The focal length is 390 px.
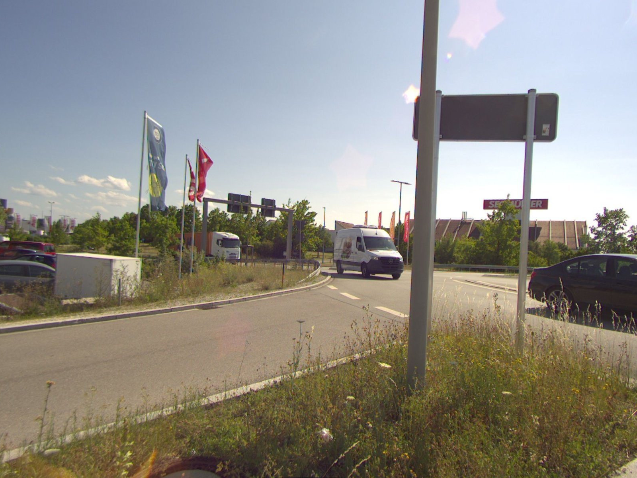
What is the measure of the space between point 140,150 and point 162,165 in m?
1.66

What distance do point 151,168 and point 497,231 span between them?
44.8 metres

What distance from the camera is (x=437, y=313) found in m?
8.43

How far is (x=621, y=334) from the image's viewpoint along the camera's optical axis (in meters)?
6.86

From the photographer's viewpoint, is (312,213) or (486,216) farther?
(312,213)

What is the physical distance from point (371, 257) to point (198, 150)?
10.9 metres

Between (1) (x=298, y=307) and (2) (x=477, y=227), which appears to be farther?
(2) (x=477, y=227)

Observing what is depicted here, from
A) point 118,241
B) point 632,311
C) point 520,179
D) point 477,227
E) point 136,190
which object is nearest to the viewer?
point 520,179

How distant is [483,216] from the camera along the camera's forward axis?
51781 millimetres

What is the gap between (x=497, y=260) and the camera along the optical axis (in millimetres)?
51030

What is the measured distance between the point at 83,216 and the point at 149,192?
42190 mm

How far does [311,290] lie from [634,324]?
7687 millimetres

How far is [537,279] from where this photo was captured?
9834 millimetres

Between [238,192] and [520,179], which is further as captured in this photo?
[238,192]

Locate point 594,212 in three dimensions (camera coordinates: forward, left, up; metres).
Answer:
(55.49, -38.28, 3.53)

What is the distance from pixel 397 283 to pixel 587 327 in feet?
27.3

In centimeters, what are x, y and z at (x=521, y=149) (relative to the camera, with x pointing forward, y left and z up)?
(425, -216, 92)

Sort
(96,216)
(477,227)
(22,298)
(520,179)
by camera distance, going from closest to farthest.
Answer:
1. (520,179)
2. (22,298)
3. (96,216)
4. (477,227)

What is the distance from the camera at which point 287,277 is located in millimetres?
16753

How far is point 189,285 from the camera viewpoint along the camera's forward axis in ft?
41.2

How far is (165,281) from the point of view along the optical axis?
12.1 metres

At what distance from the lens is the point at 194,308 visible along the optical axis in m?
8.51

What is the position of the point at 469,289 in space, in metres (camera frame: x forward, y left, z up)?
(13.81, -5.24, -1.70)
